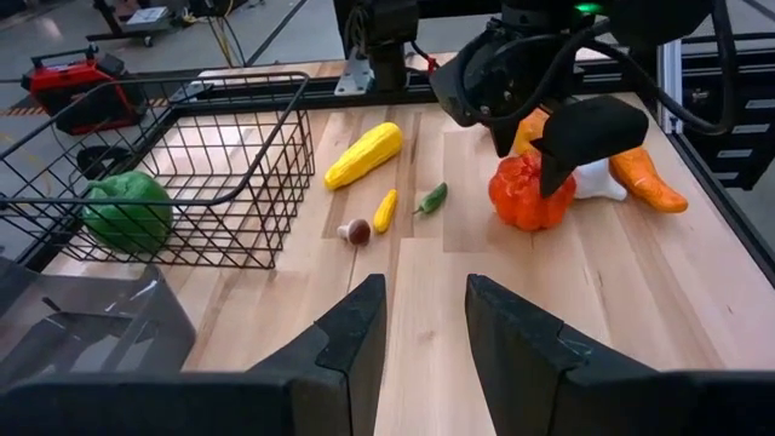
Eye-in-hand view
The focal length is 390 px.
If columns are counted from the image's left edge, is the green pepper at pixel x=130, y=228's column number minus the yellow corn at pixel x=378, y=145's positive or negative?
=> negative
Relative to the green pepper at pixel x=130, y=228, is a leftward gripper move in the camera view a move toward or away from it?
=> toward
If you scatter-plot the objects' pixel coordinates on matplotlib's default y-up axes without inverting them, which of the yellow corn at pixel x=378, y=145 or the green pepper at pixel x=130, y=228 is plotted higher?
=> the green pepper
